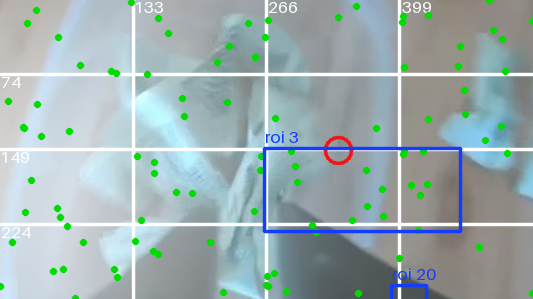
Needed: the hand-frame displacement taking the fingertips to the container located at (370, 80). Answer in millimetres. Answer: For the tool tip to get to the container located at (370, 80), move it 58 millimeters right, 20 millimeters up and 89 millimeters forward.
